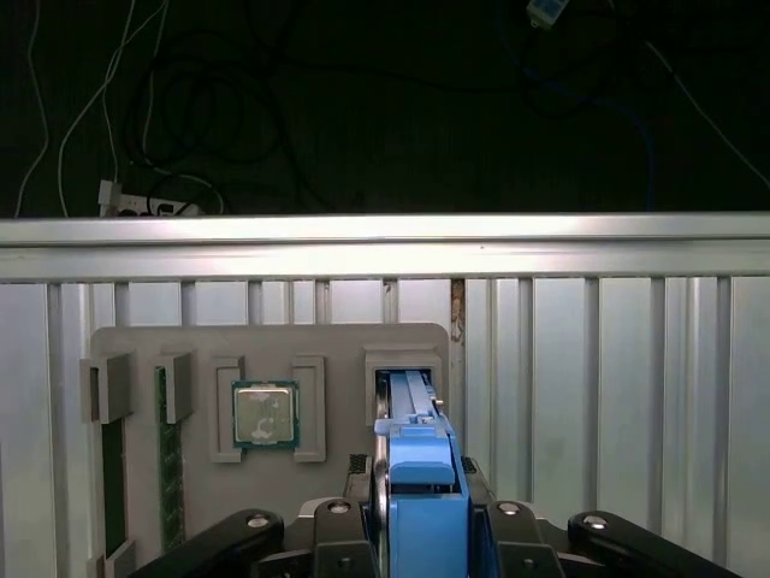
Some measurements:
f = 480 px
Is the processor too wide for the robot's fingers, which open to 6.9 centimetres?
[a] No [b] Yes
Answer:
a
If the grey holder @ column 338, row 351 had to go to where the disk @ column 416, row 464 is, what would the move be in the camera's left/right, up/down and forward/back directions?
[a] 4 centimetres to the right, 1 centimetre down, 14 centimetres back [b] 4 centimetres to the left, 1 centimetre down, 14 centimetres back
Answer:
a
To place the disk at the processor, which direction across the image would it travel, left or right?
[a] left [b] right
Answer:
a
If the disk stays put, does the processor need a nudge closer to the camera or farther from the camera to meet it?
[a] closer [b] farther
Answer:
a
